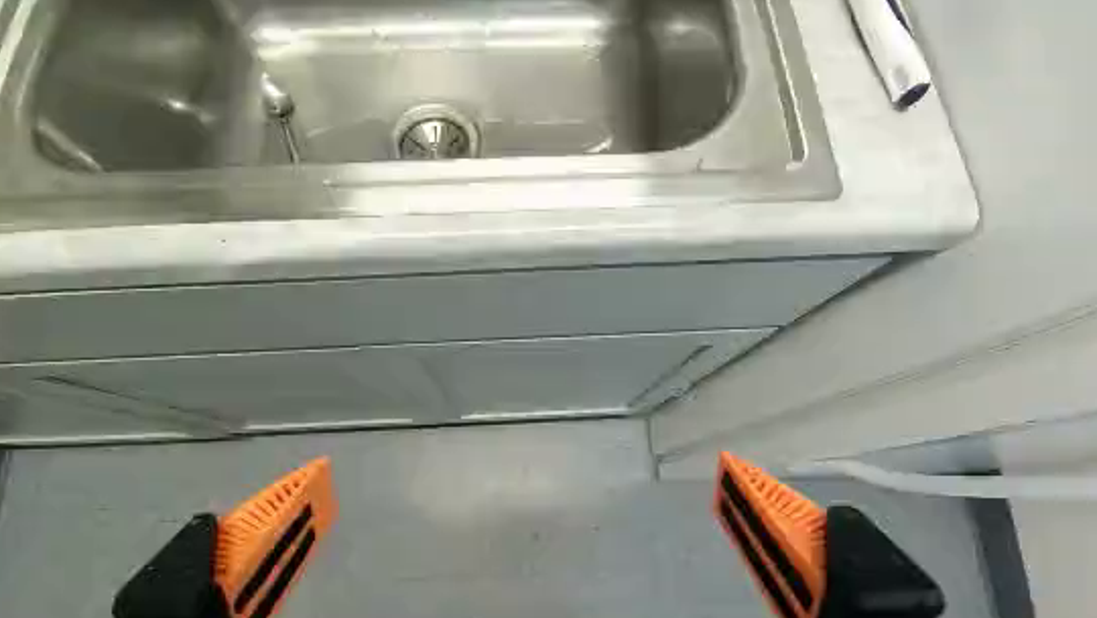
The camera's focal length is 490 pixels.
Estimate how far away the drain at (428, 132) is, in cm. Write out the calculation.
True size ≈ 9.9 cm
Endpoints: (397, 132), (476, 132)
Size in pixels = 476 - 397 = 79 px
Distance = focal length * true size / size in pixels = 490 * 9.9 / 79 = 61.4 cm
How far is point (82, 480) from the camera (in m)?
1.10
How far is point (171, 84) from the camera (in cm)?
46.9
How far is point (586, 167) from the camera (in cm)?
33.4
